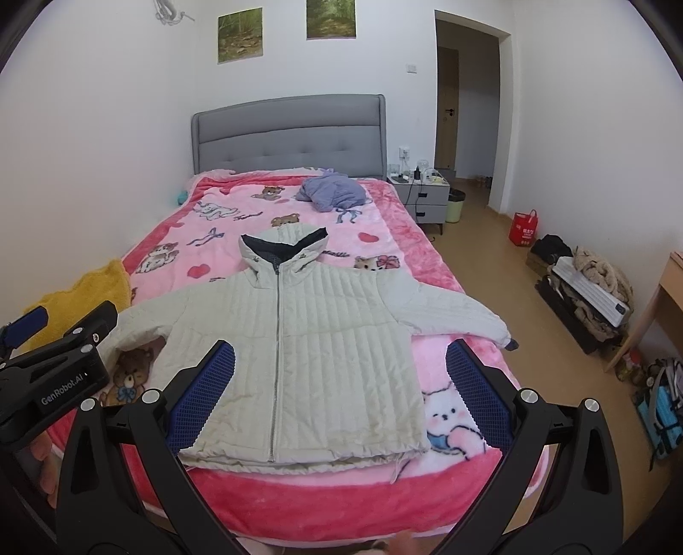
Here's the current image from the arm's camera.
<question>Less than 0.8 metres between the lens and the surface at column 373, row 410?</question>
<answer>Yep</answer>
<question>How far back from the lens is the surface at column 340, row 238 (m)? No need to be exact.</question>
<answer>0.98 metres</answer>
